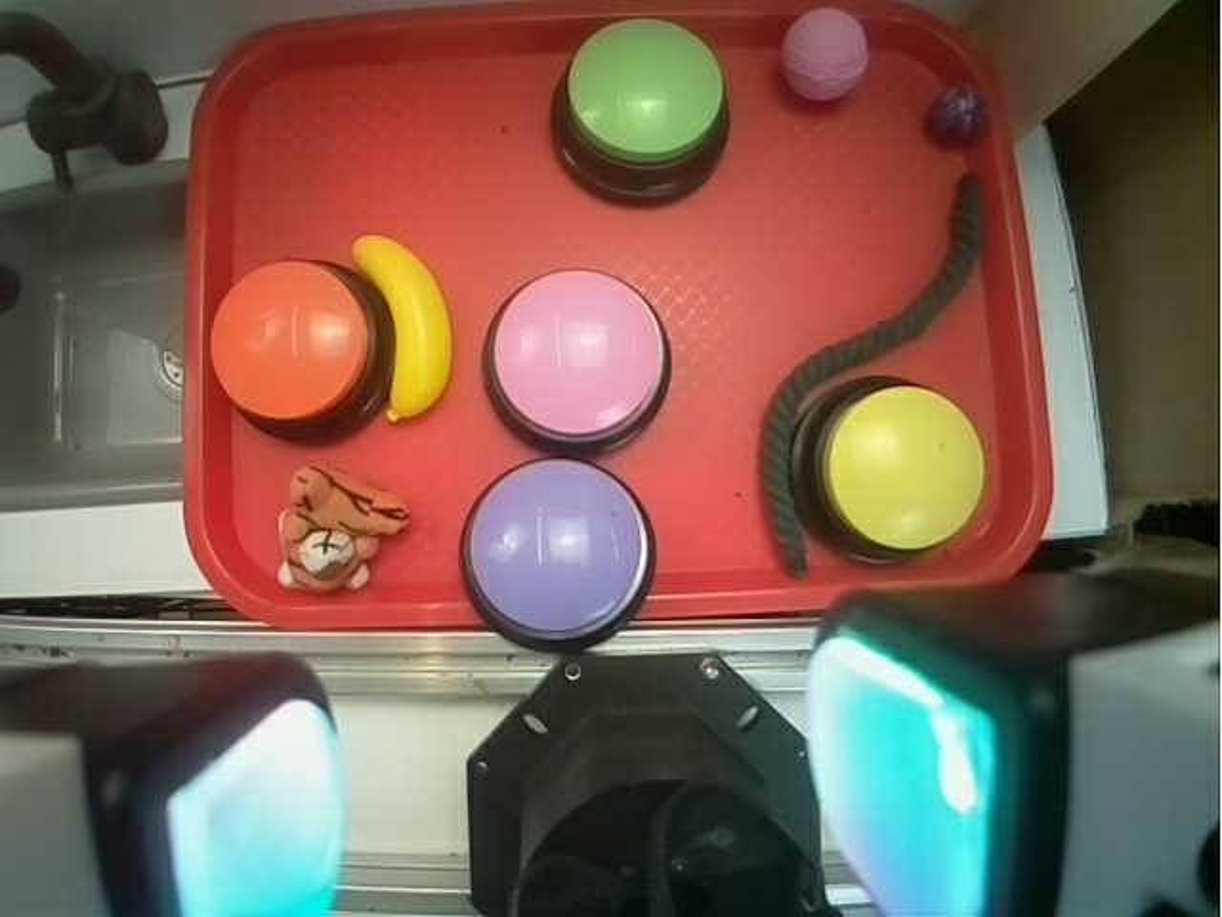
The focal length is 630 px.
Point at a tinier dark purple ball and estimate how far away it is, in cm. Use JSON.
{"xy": [957, 113], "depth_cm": 31.1}
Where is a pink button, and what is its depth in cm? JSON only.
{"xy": [573, 354], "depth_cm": 29.2}
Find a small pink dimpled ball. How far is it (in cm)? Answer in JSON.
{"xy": [825, 52], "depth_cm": 30.1}
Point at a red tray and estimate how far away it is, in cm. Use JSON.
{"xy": [268, 153], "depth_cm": 33.1}
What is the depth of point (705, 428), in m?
0.316
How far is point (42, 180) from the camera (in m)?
0.350
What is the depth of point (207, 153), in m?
0.325
